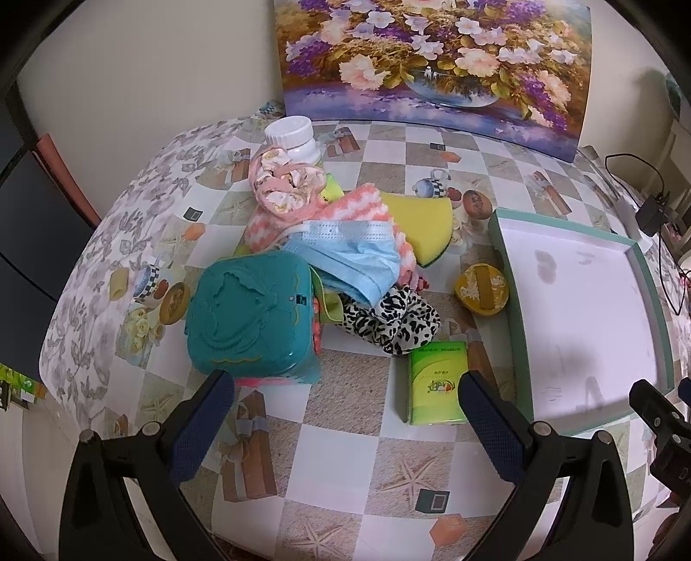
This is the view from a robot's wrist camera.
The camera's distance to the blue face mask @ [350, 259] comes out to 18.8 cm.
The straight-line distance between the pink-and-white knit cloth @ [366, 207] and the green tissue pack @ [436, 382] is 14.5 cm.
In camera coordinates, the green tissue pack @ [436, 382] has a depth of 17.8 cm.
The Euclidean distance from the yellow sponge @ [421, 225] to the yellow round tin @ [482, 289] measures 7.9 cm.
